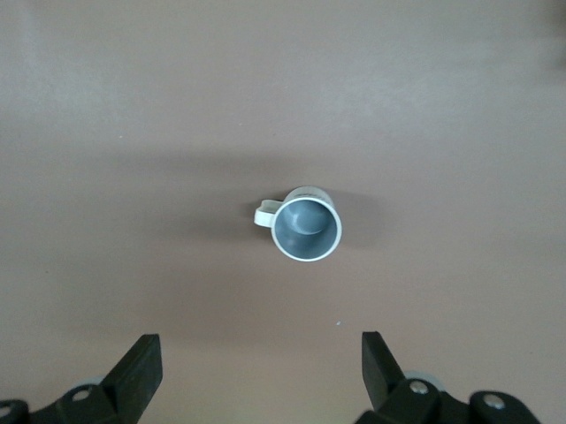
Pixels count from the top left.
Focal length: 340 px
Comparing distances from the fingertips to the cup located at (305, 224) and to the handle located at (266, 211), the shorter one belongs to the handle.
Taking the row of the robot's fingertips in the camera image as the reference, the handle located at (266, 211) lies above it.
